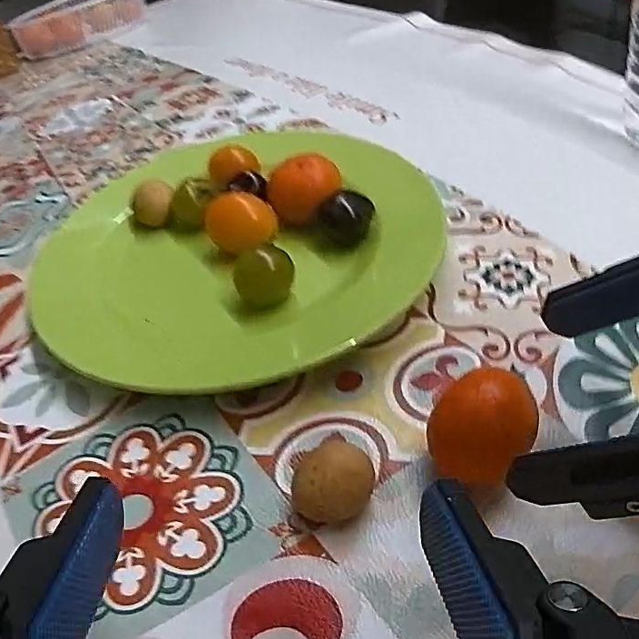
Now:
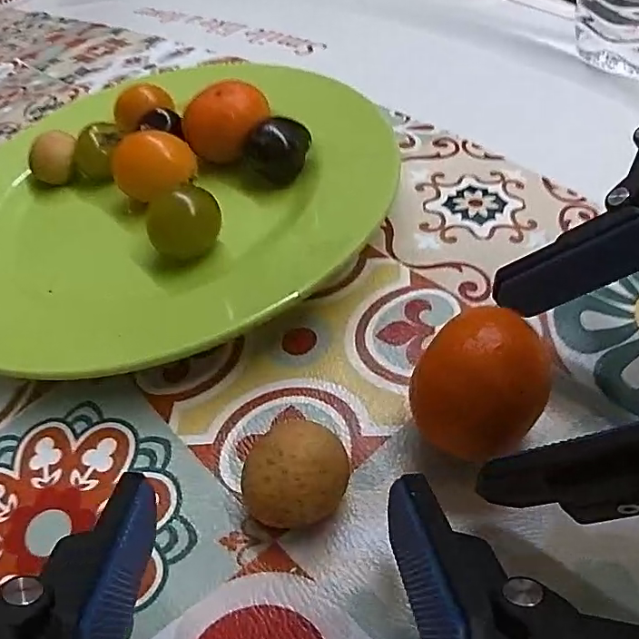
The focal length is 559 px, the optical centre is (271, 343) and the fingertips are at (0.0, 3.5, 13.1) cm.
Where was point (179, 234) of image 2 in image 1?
[259, 284]
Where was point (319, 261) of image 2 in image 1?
[373, 315]
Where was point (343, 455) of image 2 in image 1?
[372, 472]
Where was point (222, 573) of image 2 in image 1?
[269, 552]
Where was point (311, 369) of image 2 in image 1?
[356, 404]
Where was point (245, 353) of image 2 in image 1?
[305, 386]
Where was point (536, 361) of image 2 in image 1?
[525, 413]
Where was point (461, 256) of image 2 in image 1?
[489, 321]
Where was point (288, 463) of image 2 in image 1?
[329, 470]
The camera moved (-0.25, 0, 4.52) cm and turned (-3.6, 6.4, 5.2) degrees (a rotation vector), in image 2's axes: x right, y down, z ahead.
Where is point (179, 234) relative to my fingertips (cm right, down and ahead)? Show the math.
In image 1: (259, 284)
Lens distortion: too large to triangulate
Depth ≈ 19.3 cm
Right of the camera = (x - centre x) × depth / focal length = (179 - 271) × 19.3 / 559 = -3.2 cm
Down from the camera = (y - centre y) × depth / focal length = (234 - 343) × 19.3 / 559 = -3.8 cm
From the fingertips = (right, down, depth) - fingertips = (-3.2, -3.8, 19.3) - (0.0, 3.5, 13.1) = (-3.2, -7.3, 6.2) cm
Would the fingertips close on that exact spot? no
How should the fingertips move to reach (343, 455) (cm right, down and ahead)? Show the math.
In image 1: (372, 472)
Lens distortion: too large to triangulate
Depth ≈ 13.7 cm
Right of the camera = (x - centre x) × depth / focal length = (343 - 271) × 13.7 / 559 = 1.8 cm
Down from the camera = (y - centre y) × depth / focal length = (455 - 343) × 13.7 / 559 = 2.7 cm
From the fingertips = (right, down, depth) - fingertips = (1.8, 2.7, 13.7) - (0.0, 3.5, 13.1) = (1.8, -0.8, 0.6) cm
Would the fingertips close on that exact spot? maybe
